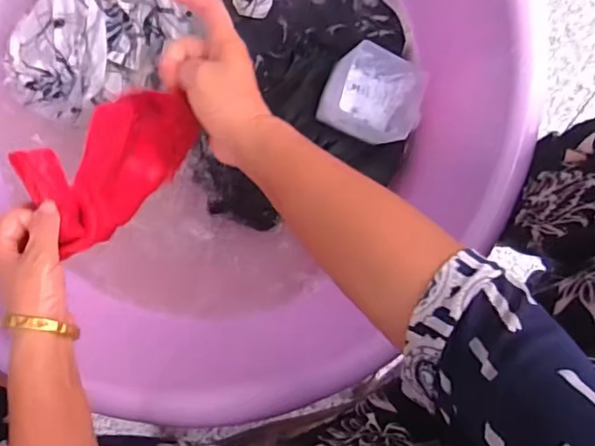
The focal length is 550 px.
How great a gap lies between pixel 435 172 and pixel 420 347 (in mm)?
265

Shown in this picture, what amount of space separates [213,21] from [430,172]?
0.851ft

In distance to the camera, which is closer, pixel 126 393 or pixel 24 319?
pixel 24 319

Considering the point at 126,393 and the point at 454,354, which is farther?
the point at 126,393

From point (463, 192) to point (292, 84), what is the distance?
203 mm

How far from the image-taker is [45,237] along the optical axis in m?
0.40

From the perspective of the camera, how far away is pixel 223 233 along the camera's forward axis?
603 millimetres

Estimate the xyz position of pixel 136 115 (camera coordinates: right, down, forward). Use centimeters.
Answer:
(-13.7, -9.1, 46.2)

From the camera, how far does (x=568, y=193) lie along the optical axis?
1.390 ft

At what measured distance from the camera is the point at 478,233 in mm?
481

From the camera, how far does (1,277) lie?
1.266 ft

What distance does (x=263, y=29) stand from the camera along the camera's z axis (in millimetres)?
580

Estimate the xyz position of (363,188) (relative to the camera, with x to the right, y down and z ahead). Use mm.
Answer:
(42, -22, 361)

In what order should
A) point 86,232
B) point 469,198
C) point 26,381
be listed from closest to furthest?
point 26,381 < point 86,232 < point 469,198

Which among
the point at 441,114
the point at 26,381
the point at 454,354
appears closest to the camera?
the point at 454,354

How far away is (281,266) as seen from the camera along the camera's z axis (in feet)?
1.98

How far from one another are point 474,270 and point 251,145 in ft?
0.58

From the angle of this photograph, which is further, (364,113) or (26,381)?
(364,113)

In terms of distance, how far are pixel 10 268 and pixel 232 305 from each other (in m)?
0.27

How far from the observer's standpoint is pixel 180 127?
472 mm

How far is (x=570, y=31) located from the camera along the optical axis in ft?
2.22

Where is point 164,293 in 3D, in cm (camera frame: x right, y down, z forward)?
(-14.8, 7.8, 59.3)

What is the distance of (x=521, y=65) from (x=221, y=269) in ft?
1.13
